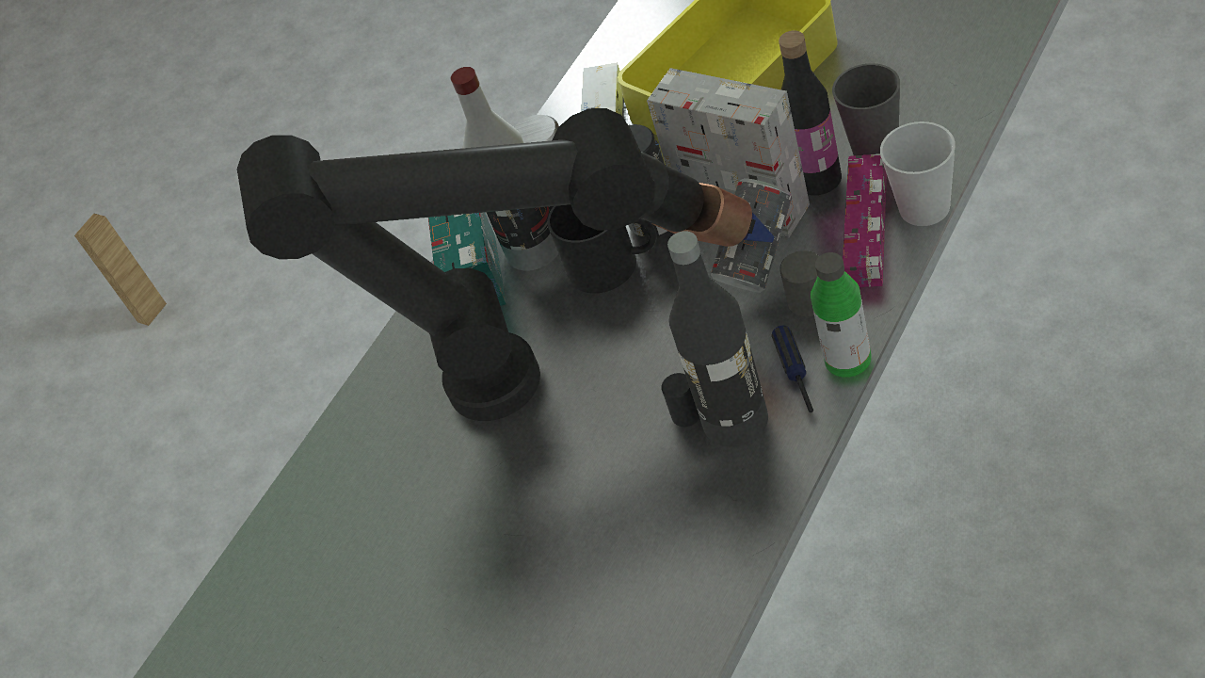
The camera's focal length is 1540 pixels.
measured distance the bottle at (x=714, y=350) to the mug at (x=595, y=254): 1 ft
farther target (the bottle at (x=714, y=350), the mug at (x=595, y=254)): the mug
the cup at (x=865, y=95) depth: 6 ft
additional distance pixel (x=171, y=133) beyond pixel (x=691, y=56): 5 ft
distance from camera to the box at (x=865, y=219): 6 ft
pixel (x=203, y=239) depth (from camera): 12 ft
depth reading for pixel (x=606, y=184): 5 ft
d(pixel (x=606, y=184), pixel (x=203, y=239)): 7 ft
